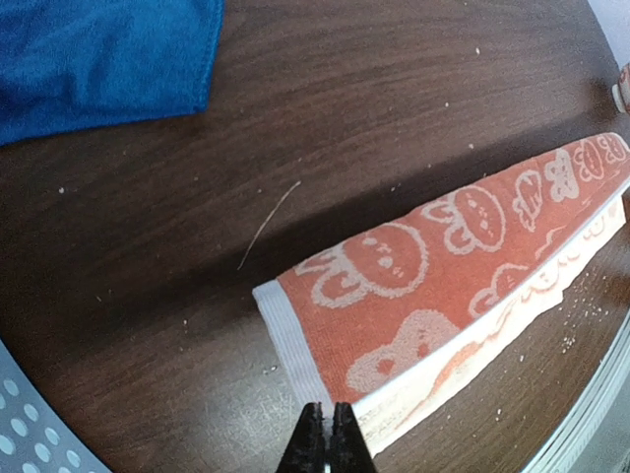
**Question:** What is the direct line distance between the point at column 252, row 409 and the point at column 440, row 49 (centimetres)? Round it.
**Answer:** Best guess: 27 centimetres.

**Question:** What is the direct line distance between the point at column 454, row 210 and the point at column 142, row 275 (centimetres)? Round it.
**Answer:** Best guess: 18 centimetres.

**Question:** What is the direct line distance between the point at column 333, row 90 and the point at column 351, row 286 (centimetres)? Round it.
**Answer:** Best guess: 11 centimetres.

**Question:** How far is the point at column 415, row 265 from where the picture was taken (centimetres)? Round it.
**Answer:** The camera is 17 centimetres from the point at column 415, row 265.

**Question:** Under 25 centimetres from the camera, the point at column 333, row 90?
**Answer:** yes

